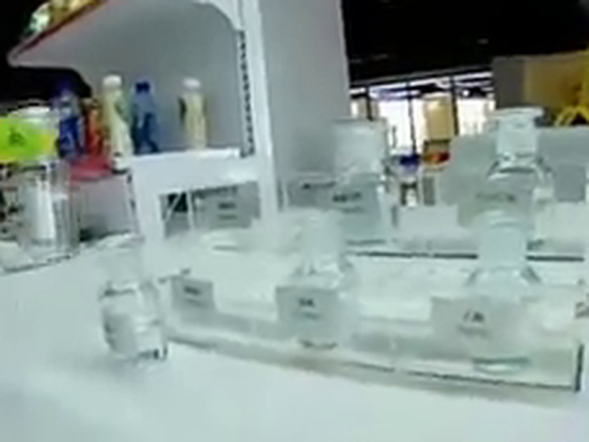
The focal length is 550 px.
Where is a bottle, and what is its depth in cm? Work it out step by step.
Location: (135, 324)
Opposite edges: (119, 239), (139, 359)
Size in pixels = √((139 − 119)² + (359 − 239)²) = 122 px
True size ≈ 8.5 cm
Depth = focal length × true size / size in pixels = 550 × 8.5 / 122 = 38.3 cm
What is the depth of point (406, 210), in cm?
37.5
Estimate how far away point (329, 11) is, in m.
3.612
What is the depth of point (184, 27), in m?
1.242
